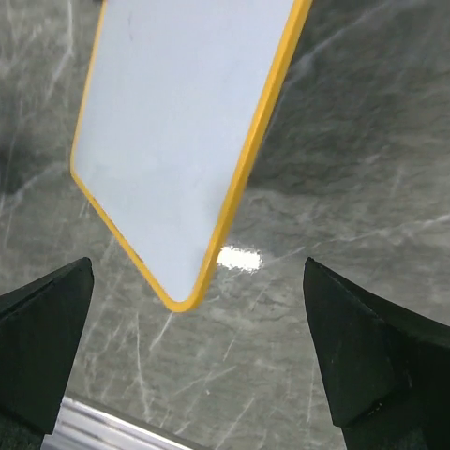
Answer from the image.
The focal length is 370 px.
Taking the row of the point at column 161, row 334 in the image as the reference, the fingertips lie above it.
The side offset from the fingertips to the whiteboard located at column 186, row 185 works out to 9 mm to the left.
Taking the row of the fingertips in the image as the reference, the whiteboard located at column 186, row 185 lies above it.
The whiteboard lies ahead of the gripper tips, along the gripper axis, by 76 mm.
